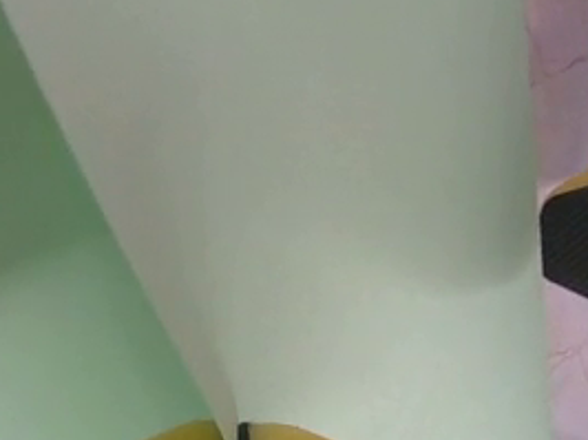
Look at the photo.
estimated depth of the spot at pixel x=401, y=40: 15.4 cm
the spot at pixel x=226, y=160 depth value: 13.4 cm
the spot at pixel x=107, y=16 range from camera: 11.2 cm
